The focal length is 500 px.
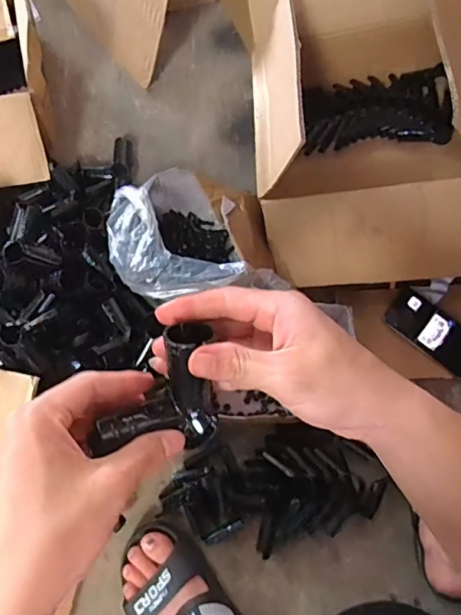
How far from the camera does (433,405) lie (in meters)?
0.312

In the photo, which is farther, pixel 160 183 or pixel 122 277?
pixel 160 183

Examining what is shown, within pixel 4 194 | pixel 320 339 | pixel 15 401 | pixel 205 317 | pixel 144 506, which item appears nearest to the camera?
pixel 320 339

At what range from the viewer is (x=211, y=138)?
0.885 m

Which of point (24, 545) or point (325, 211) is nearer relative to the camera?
point (24, 545)

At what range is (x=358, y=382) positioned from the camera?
0.971 ft

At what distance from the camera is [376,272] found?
69.2 centimetres

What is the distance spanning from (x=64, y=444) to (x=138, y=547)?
1.526 ft

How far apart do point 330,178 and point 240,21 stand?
38.8cm

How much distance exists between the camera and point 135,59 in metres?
0.902

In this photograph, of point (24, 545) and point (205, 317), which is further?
point (205, 317)

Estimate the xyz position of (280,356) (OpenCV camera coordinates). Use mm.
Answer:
(30, 29, 305)

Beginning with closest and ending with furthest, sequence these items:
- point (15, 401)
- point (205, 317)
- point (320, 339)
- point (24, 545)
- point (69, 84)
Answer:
1. point (24, 545)
2. point (320, 339)
3. point (205, 317)
4. point (15, 401)
5. point (69, 84)

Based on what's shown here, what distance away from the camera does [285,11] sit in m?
0.653

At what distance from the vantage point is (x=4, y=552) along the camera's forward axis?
0.233 m

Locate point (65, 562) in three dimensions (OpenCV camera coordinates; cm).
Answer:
(-7.7, 11.8, 24.1)

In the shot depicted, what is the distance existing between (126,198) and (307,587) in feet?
1.901

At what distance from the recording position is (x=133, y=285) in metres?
0.677

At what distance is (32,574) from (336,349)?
0.618 feet

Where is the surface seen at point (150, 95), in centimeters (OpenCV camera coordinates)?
(-14.9, -39.5, 91.2)

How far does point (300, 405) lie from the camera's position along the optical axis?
0.301 metres

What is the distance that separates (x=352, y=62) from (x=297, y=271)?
389 mm

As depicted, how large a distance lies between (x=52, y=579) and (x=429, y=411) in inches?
8.60
